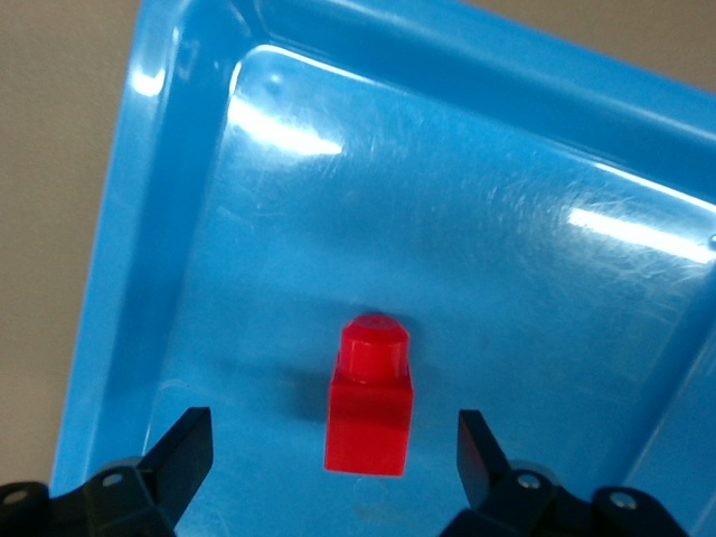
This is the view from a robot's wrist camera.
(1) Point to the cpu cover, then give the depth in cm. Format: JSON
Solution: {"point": null, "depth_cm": null}
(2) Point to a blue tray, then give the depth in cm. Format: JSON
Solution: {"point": [448, 201], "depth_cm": 17}
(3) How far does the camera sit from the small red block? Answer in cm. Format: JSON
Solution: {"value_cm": 16}
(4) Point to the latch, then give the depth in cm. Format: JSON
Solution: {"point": null, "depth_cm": null}
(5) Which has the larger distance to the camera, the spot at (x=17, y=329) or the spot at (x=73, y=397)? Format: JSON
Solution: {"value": "spot at (x=17, y=329)"}
